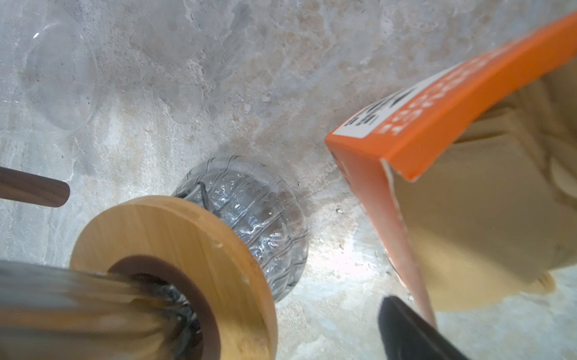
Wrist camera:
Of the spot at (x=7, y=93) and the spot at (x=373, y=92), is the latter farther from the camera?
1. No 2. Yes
1.
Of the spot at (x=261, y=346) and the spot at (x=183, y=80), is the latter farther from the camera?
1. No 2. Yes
2.
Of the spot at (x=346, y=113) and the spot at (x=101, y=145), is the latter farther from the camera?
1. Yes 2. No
1.
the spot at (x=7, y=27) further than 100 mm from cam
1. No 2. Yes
2.
